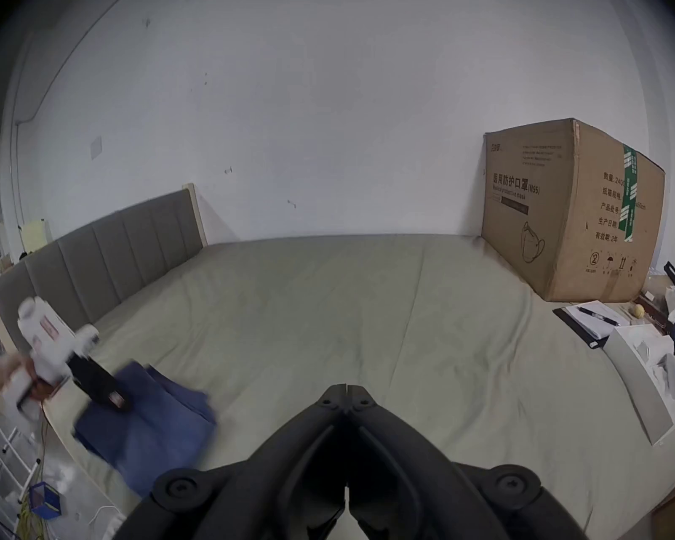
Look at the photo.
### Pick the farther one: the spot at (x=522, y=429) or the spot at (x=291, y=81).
the spot at (x=291, y=81)

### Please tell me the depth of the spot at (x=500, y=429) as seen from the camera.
roughly 23.4 cm

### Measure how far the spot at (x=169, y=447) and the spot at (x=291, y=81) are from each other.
roughly 131.9 cm

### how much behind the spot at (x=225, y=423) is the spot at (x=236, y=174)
roughly 83.5 cm

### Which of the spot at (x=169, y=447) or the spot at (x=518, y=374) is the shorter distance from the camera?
the spot at (x=169, y=447)

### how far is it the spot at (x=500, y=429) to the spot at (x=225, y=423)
roughly 40.7 cm

